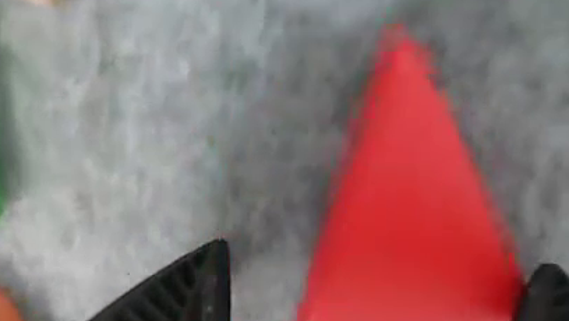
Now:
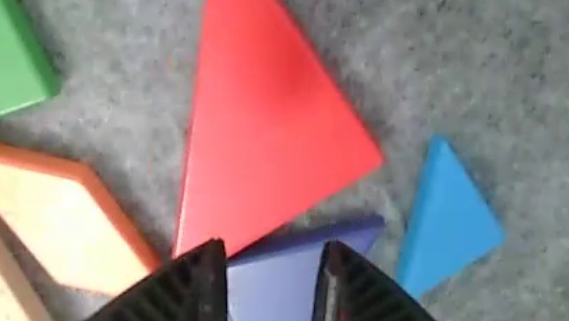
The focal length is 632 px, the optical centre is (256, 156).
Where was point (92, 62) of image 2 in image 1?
[56, 188]
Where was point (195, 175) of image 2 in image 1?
out of view
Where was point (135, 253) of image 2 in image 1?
out of view
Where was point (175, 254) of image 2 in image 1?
out of view
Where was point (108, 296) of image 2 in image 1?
out of view
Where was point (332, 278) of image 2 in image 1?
on the gripper
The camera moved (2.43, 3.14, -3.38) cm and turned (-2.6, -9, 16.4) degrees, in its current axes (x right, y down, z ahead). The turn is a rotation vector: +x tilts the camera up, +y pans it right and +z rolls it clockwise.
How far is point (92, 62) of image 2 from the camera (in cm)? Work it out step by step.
In image 1: (56, 188)
Lens distortion: small
Without the rotation = (56, 188) rotated by (2.6, 9, -16.4) degrees = (172, 198)
Shift in y = 198 - 62 = 136 px
Pixels from centre = 198 - 156 = 42 px
Depth = (focal length * move down - pixels from centre * move ahead) / shift = (632 * 3.14 - 42 * (-3.38)) / 136 = (1984.48 - (-141.96)) / 136 = 2126.44 / 136 = 15.6 cm
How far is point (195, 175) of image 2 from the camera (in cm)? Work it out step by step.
In image 1: out of view, so can't triangulate
Depth ~ 16.5 cm
